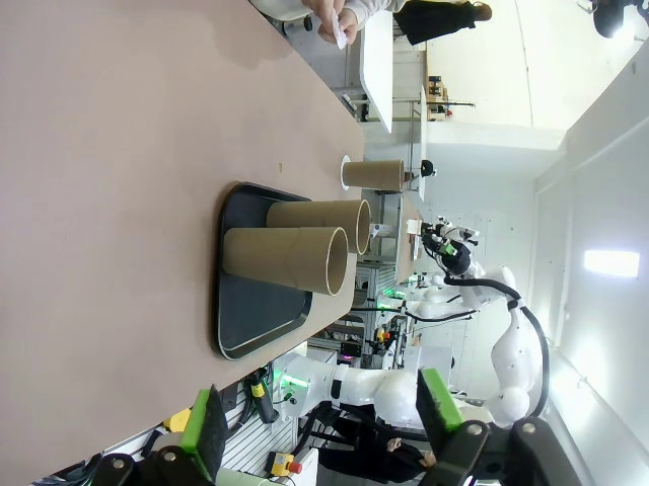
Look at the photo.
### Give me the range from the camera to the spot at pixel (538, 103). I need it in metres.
3.35

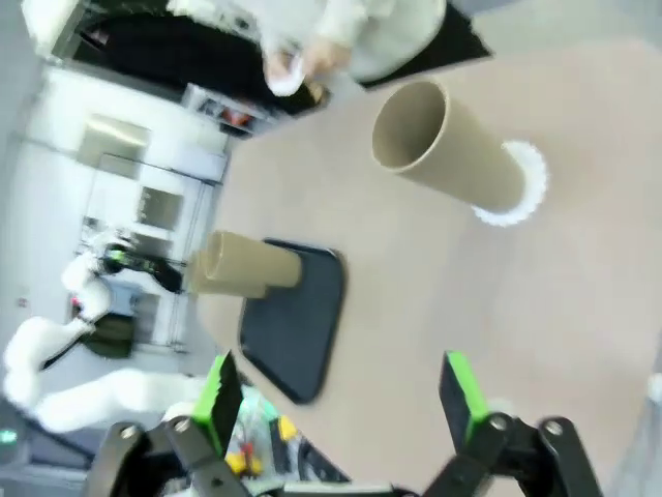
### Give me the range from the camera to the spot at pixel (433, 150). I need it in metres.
0.26

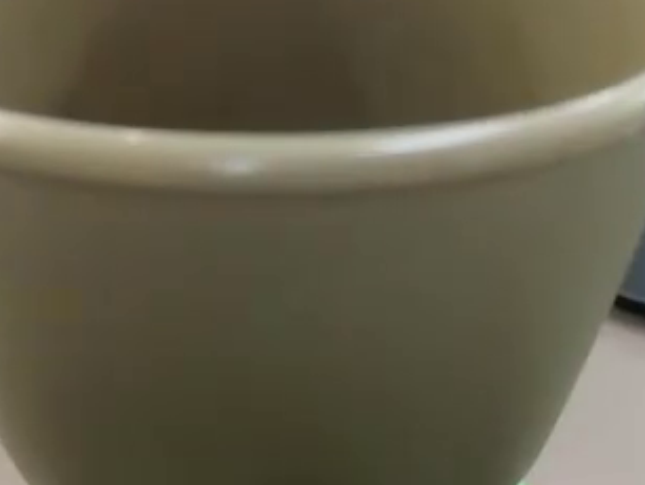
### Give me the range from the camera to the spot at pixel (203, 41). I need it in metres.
0.10

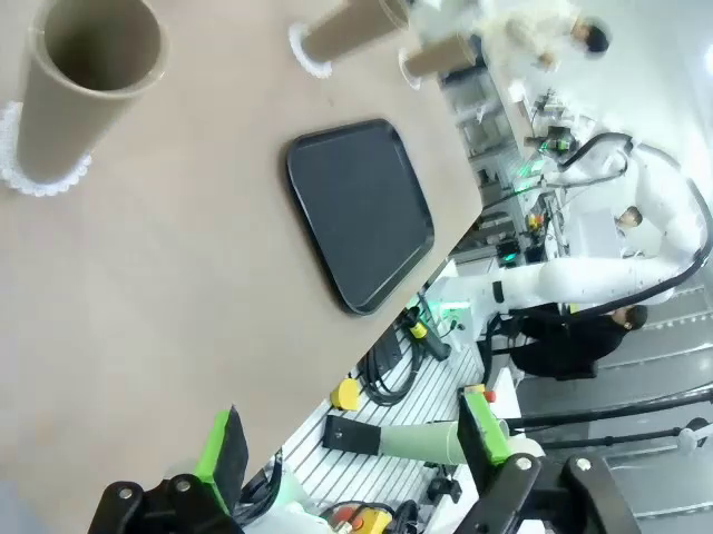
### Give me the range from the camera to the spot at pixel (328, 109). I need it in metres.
0.59

